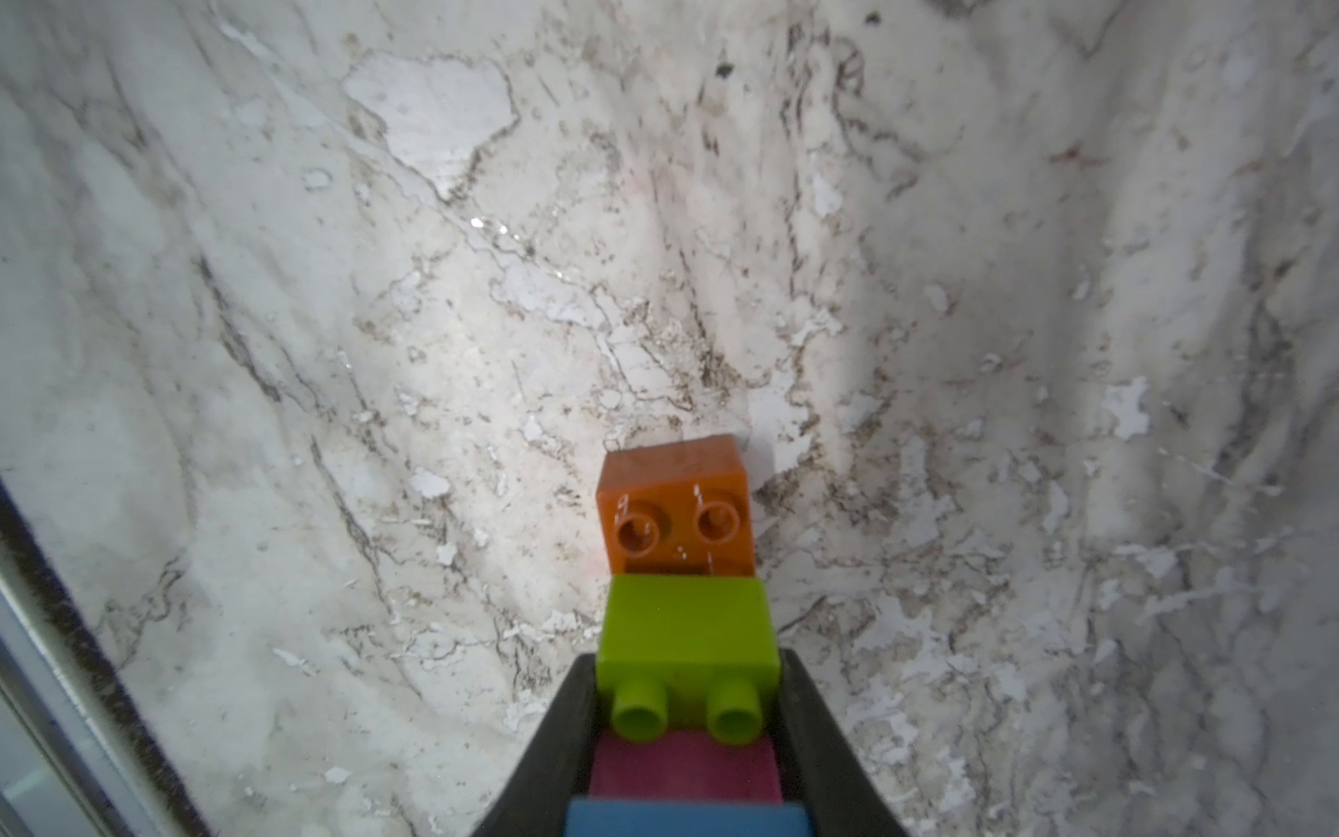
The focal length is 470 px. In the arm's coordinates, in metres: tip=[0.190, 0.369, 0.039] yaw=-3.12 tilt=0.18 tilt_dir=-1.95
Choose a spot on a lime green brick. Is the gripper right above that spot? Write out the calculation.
Lime green brick: pixel (690, 660)
Going straight down, the gripper lands at: (676, 684)
Error right in the picture ≈ 0.001 m
Error up in the picture ≈ 0.014 m
Picture right, in the arm's axes = (cos(yaw), sin(yaw)) = (cos(-3.12), sin(-3.12)) = (-1.000, -0.022)
Picture up, in the arm's axes = (-sin(yaw), cos(yaw)) = (0.022, -1.000)
Move = error right × picture right + error up × picture up = 0.001 × (-1.000, -0.022) + 0.014 × (0.022, -1.000) = (-0.001, -0.014) m
Target = tip + move = (0.190, 0.369) + (-0.001, -0.014) = (0.189, 0.355) m
Length of the move = √((-0.001)² + (-0.014)²) = 0.014 m
Lined up (within 0.02 m)? 0.014 < 0.02, so yes
